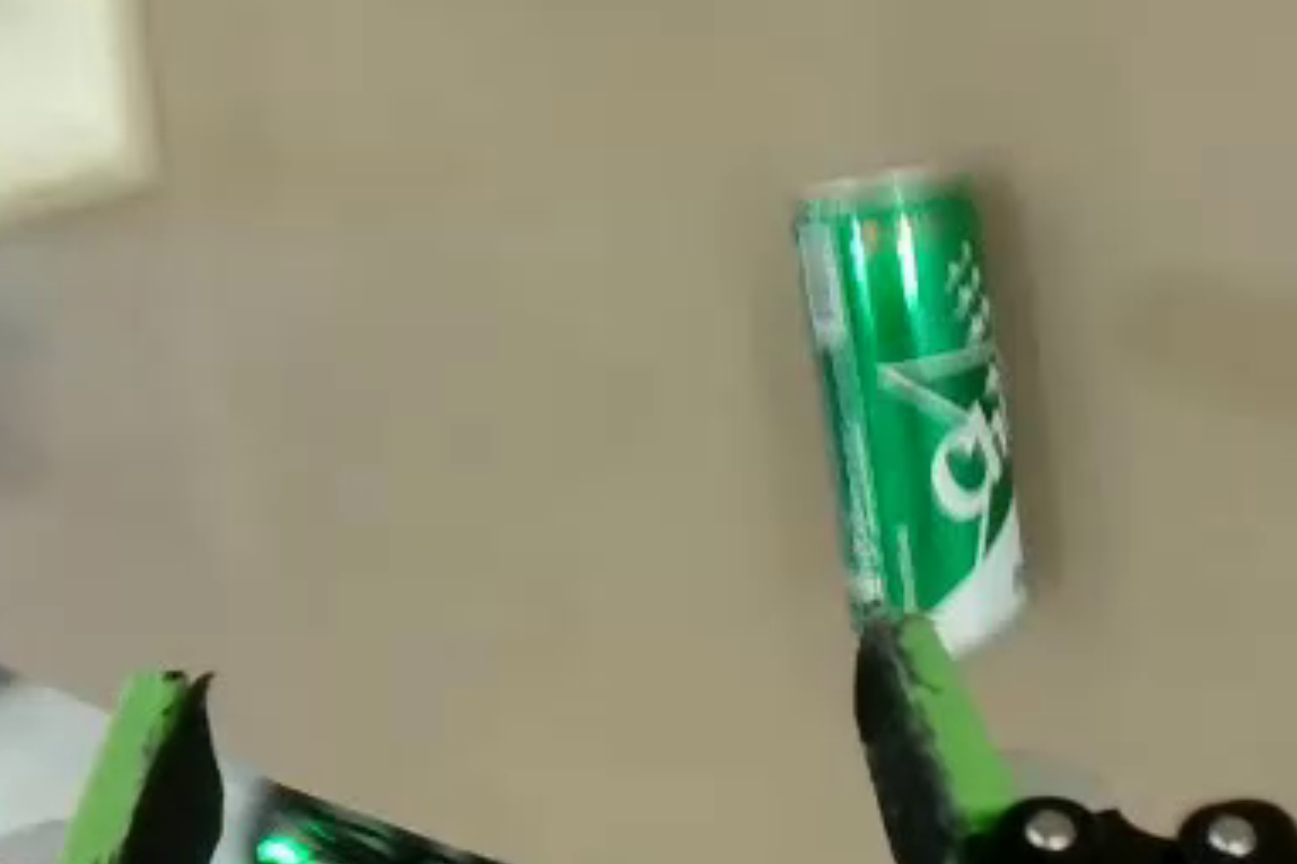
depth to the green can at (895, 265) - 0.311 m.
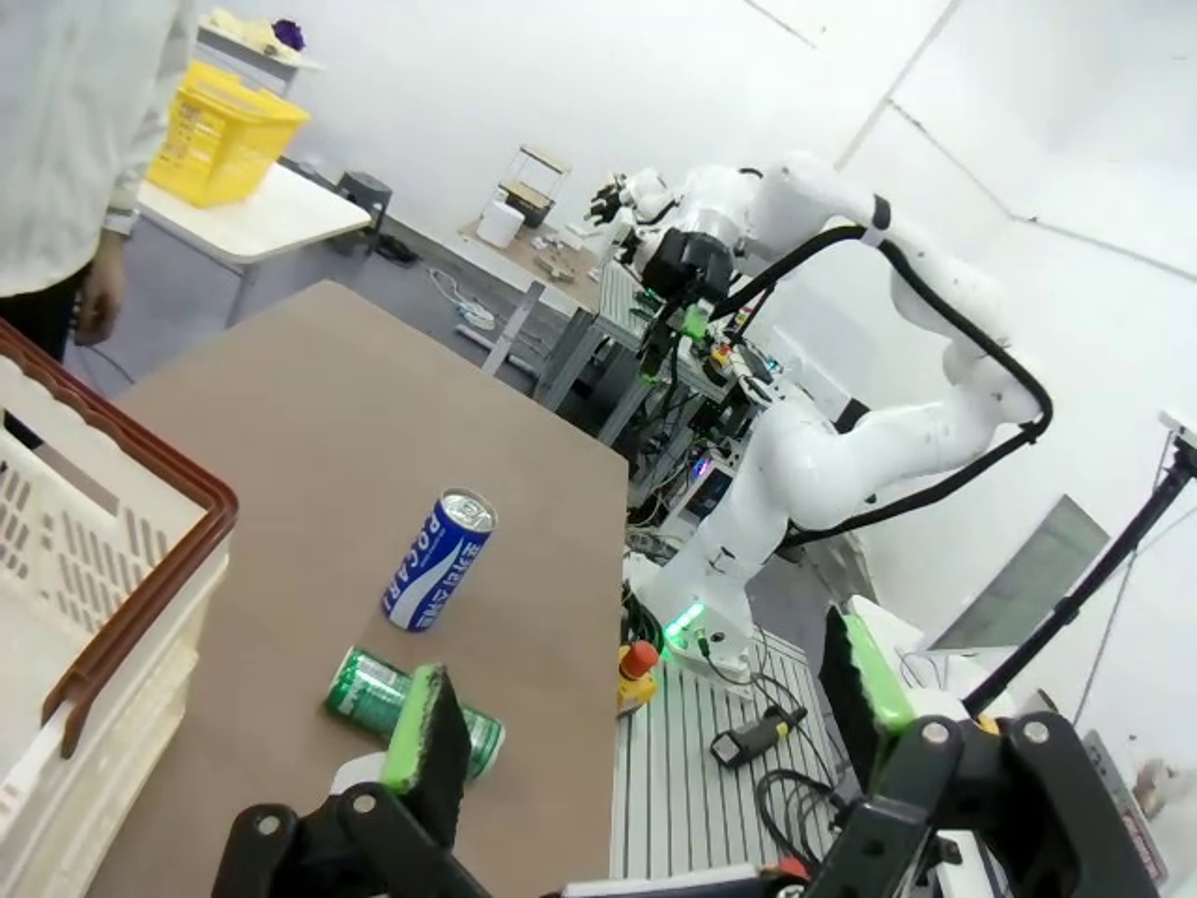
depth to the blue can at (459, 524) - 0.516 m.
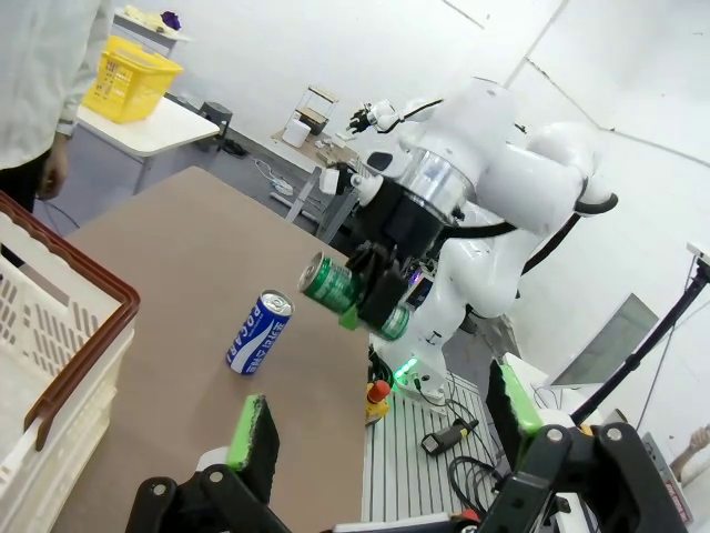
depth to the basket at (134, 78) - 0.881 m.
